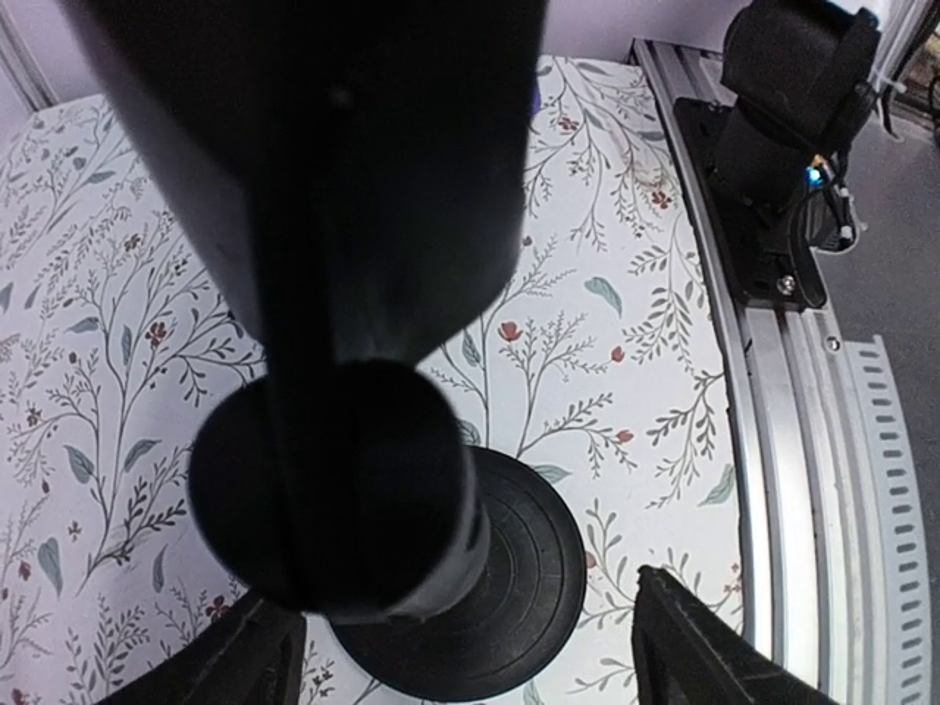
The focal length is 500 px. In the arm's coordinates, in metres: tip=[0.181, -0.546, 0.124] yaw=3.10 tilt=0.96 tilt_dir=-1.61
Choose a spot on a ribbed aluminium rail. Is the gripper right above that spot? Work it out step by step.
Ribbed aluminium rail: at (801, 470)
Spot straight below the gripper: (467, 602)
Gap right in the image: about 0.173 m
Gap up in the image: about 0.049 m
Image right, in the arm's axes = (cos(yaw), sin(yaw)) = (cos(3.10), sin(3.10)) = (-0.999, 0.042)
Image up, in the arm's axes = (-sin(yaw), cos(yaw)) = (-0.042, -0.999)
Move = gap right * image right + gap up * image up = 0.173 * (-0.999, 0.042) + 0.049 * (-0.042, -0.999) = (-0.175, -0.042) m
Goal = tip + move = (0.181, -0.546) + (-0.175, -0.042) = (0.006, -0.588) m
Length of the move = sqrt((-0.175)^2 + (-0.042)^2) = 0.180 m
Lined up (within 0.02 m)? 0.180 >= 0.02, so no
